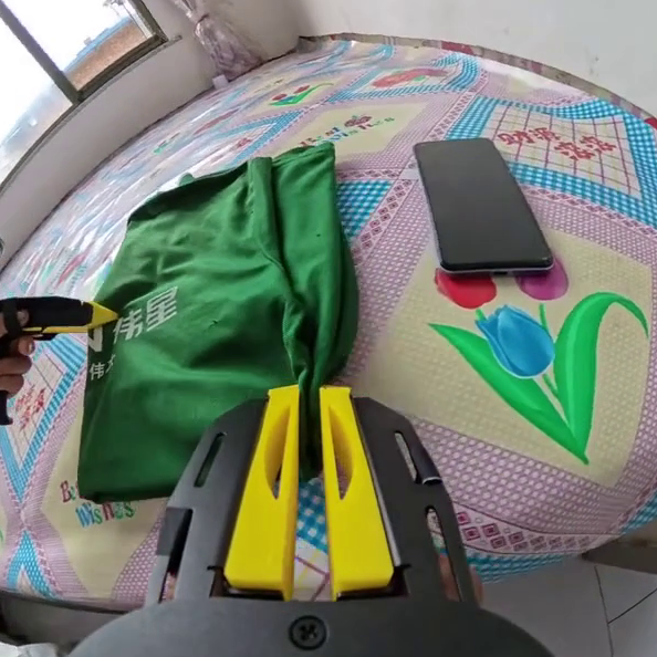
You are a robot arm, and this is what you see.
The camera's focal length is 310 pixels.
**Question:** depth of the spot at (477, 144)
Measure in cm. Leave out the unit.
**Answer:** 32.6

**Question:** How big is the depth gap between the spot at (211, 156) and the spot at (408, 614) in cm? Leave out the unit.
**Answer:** 58.7

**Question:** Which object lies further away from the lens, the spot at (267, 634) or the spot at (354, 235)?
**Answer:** spot at (354, 235)

